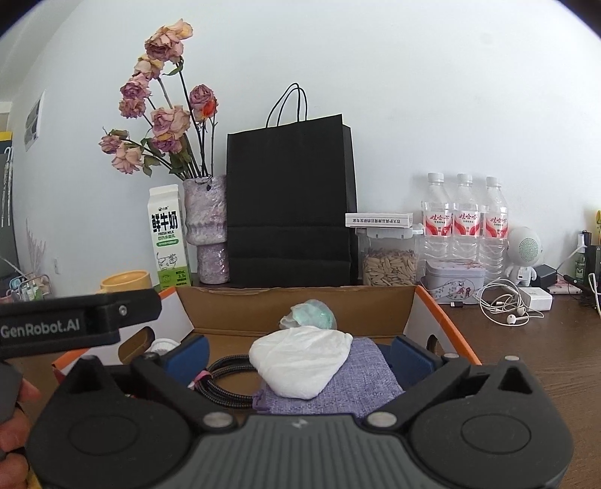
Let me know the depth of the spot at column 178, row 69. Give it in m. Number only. 0.354
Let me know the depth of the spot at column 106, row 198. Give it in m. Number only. 0.839
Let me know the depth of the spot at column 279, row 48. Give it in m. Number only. 0.517
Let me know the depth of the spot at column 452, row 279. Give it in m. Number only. 0.417
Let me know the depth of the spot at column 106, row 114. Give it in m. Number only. 0.758
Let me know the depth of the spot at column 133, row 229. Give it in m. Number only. 0.814
